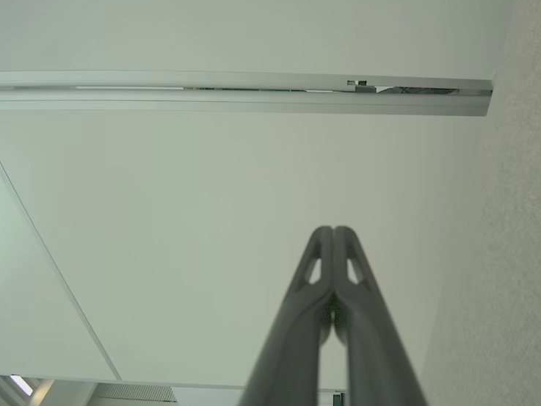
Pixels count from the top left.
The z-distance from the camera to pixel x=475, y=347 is 315 millimetres.
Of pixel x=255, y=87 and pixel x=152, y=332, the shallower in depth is pixel x=255, y=87.
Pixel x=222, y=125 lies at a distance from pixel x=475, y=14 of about 483 millimetres.
